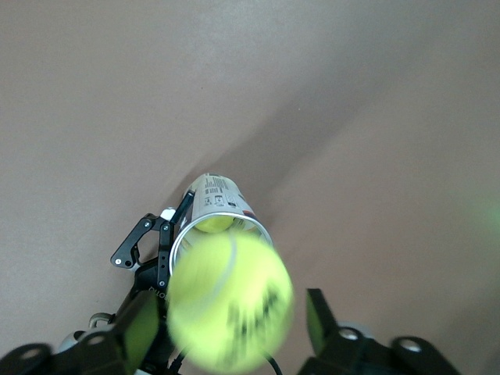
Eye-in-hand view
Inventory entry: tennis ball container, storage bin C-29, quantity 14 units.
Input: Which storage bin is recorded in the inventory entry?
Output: The recorded storage bin is C-29.
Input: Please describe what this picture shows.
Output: The picture shows a yellow-green tennis ball close to the camera between black gripper fingers, with a second black gripper holding an open cylindrical container that has another ball inside, above a plain greyish surface.
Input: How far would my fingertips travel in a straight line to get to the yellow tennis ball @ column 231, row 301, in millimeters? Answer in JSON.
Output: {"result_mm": 9}
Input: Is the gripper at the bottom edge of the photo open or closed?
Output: It is open.
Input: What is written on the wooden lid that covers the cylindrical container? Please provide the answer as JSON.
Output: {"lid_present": false, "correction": "The cylindrical container has no wooden lid; its end facing the camera is open."}
